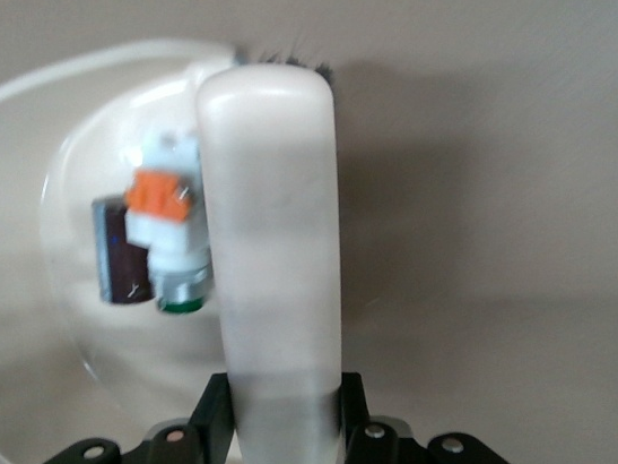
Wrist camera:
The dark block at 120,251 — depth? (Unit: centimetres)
I'd say 21.6 cm.
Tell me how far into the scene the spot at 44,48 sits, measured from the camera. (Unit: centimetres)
About 23.1 cm.
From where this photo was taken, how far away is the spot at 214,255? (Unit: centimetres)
14.0 cm, roughly.
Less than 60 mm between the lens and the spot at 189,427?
Nope.
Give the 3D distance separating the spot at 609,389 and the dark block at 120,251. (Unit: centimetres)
That's roughly 22.5 cm.
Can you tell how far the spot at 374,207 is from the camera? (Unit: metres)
Approximately 0.189 m.
